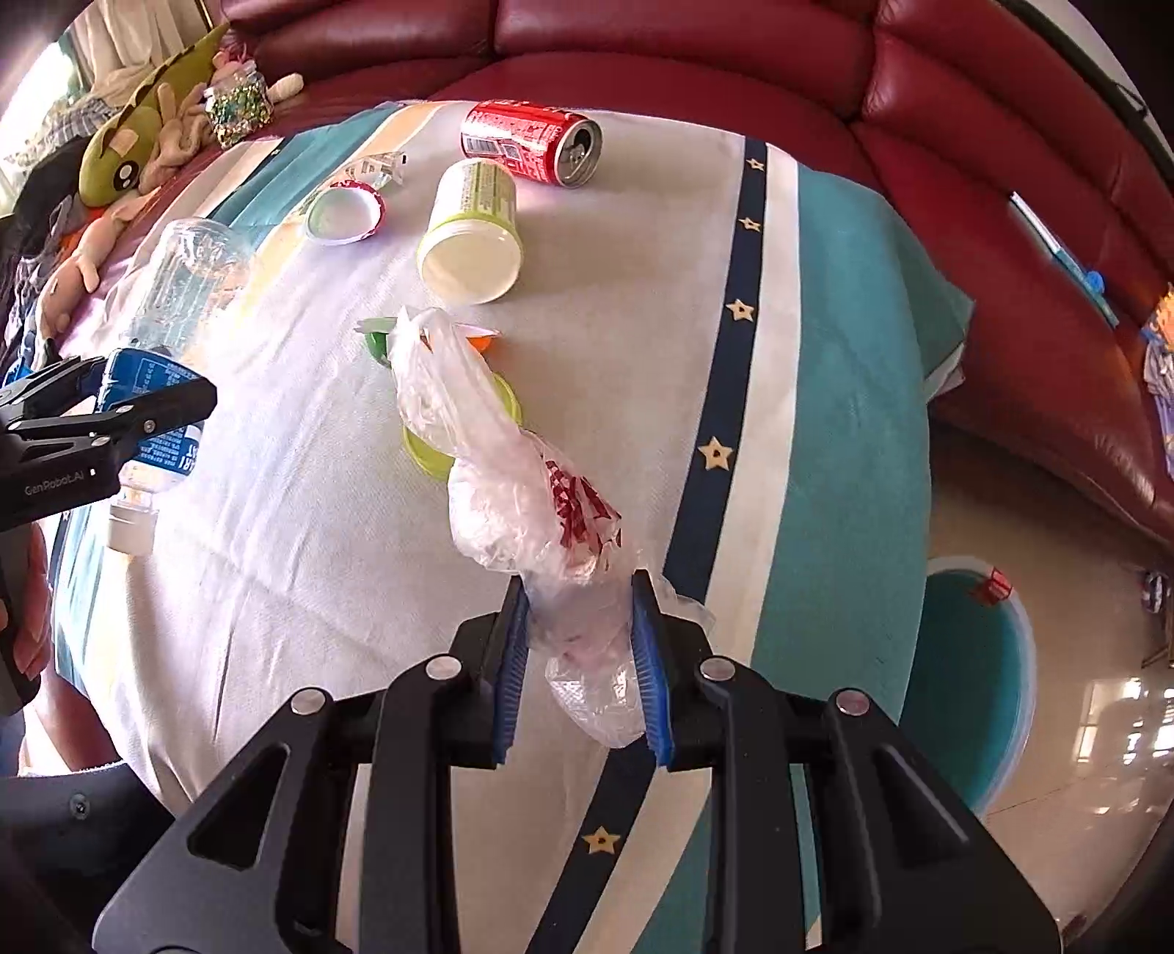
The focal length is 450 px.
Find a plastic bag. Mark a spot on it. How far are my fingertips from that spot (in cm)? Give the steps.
Where the fingertips would meet: at (583, 597), depth ≈ 12.9 cm
Plastic bag: at (523, 511), depth ≈ 10.9 cm
Forward = object depth - fingertip depth = 10.9 - 12.9 = -2.0 cm
Right of the fingertips ≈ -1.5 cm
Down from the fingertips ≈ -2.7 cm
Straight-line distance = √(forward² + right² + down²) = √((-2.0)² + (-1.5)² + (-2.7)²) = 3.7 cm
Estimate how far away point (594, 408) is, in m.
0.21
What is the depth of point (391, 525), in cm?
19.1
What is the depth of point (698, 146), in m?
0.29
